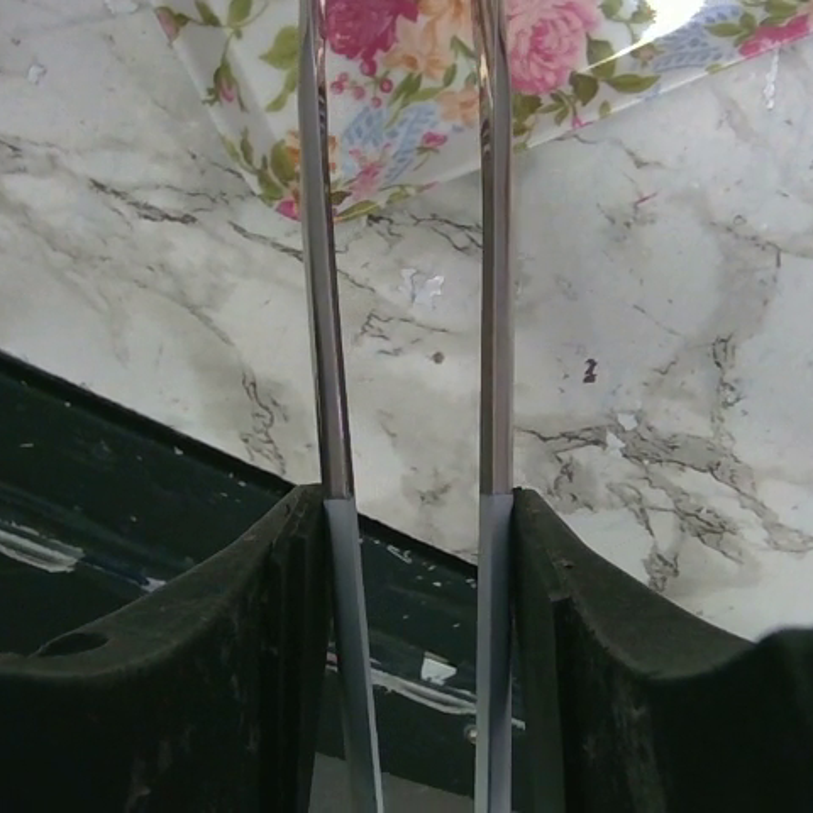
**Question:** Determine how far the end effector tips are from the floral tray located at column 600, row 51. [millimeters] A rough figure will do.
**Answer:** 139

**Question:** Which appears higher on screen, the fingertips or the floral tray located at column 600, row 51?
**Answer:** the floral tray located at column 600, row 51

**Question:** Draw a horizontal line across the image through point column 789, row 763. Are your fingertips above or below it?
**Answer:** above

